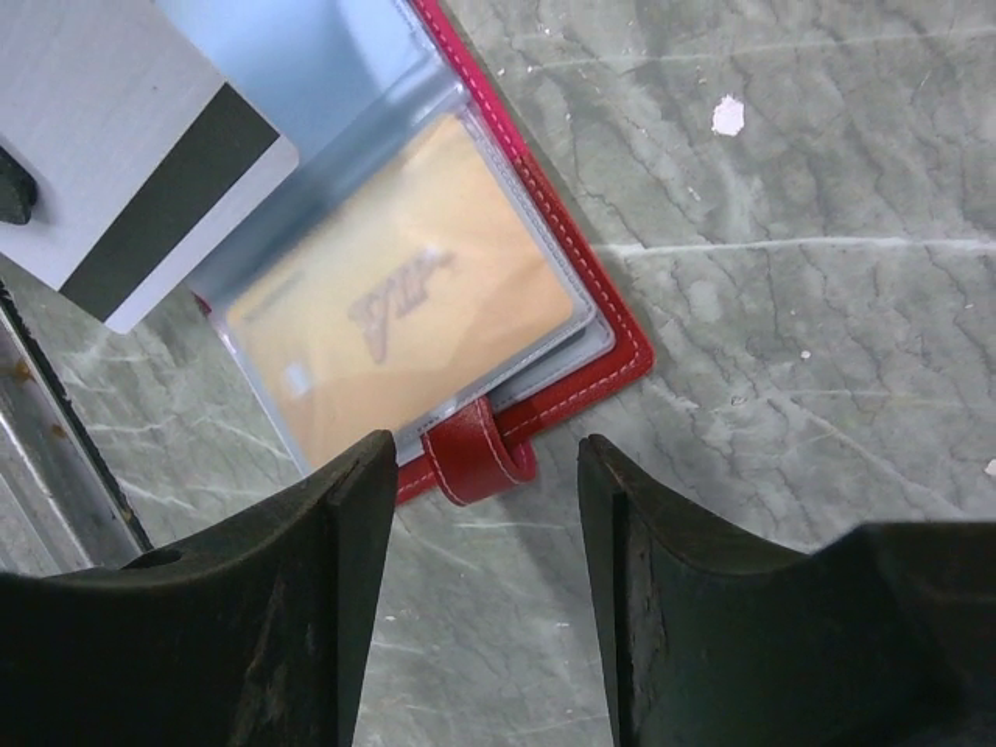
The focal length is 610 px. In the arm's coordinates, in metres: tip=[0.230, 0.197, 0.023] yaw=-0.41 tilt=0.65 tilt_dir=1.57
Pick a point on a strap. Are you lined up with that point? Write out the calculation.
Strap: at (469, 444)
Spot straight below the gripper: (497, 438)
Gap right in the picture ~ -0.005 m
Gap up in the picture ~ 0.000 m
Picture right, in the arm's axes = (cos(yaw), sin(yaw)) = (cos(-0.41), sin(-0.41)) = (0.917, -0.399)
Picture up, in the arm's axes = (-sin(yaw), cos(yaw)) = (0.399, 0.917)
Move = gap right * picture right + gap up * picture up = -0.005 * (0.917, -0.399) + 0.000 * (0.399, 0.917) = (-0.005, 0.002) m
New position = tip + move = (0.230, 0.197) + (-0.005, 0.002) = (0.225, 0.199) m
Length of the move = sqrt((-0.005)**2 + 0.002**2) = 0.005 m
Lined up (within 0.02 m)? 0.005 < 0.02, so yes
